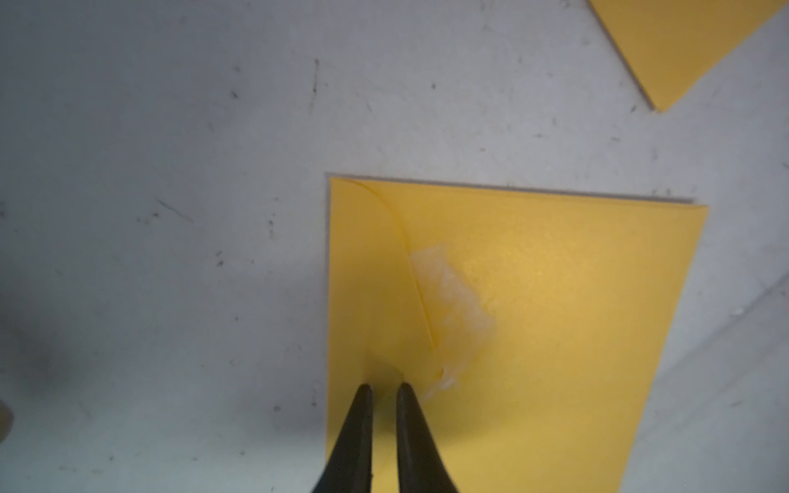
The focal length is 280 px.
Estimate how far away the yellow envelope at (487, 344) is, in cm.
9.3
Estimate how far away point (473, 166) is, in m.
0.080
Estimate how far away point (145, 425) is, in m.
0.101
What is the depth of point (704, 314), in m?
0.089
